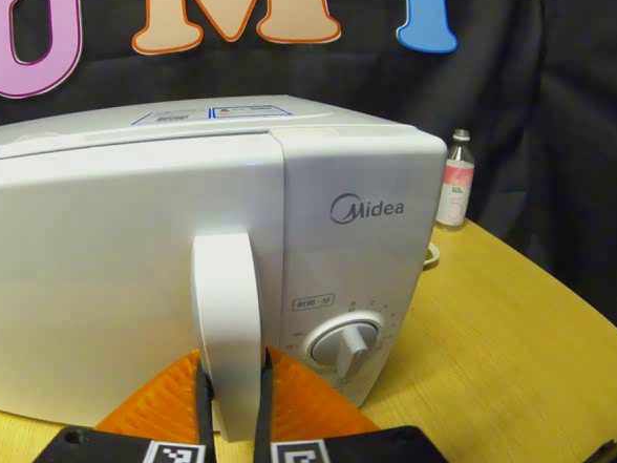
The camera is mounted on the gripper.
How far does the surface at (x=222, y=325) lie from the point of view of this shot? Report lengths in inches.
4.0
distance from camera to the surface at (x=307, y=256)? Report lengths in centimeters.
13.2
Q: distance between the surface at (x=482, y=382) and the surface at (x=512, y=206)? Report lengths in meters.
0.588
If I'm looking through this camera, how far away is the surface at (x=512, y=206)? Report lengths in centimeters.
69.0
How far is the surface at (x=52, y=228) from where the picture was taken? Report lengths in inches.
3.8
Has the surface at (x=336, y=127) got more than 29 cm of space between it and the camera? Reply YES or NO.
NO
